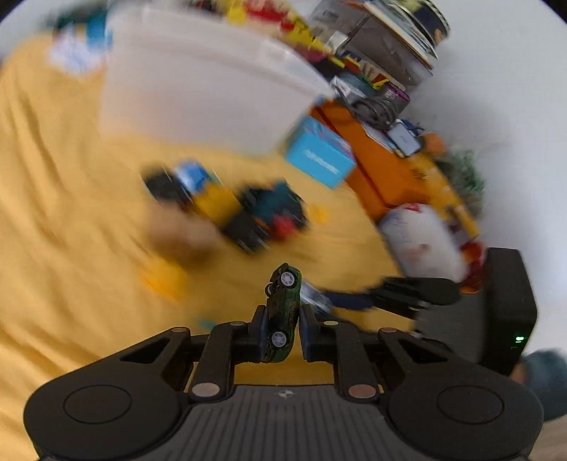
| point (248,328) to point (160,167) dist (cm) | 21 |
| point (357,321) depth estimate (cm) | 28 |
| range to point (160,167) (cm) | 24 |
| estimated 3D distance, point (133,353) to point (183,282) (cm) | 12 |
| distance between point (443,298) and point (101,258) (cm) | 28 |
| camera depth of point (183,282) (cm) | 19 |
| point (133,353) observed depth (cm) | 7 |
